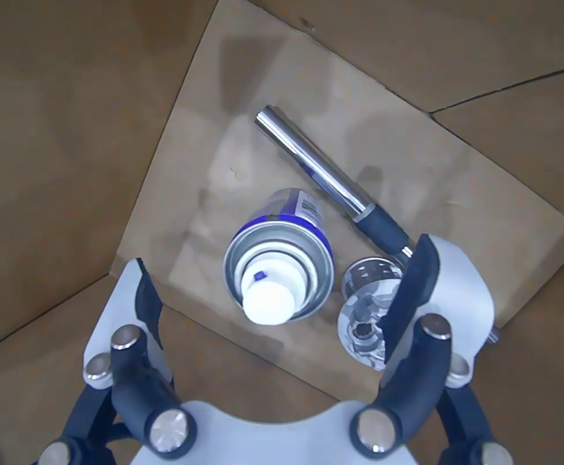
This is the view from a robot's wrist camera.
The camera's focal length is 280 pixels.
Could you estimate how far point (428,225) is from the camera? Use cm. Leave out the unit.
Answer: 19.1
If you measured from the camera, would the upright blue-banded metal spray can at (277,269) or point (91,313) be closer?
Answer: upright blue-banded metal spray can at (277,269)
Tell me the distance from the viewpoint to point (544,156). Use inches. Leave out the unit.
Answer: 4.9
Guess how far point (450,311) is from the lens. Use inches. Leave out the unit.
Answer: 3.0
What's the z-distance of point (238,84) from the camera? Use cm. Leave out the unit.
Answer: 17.9
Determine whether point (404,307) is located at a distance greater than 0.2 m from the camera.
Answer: no
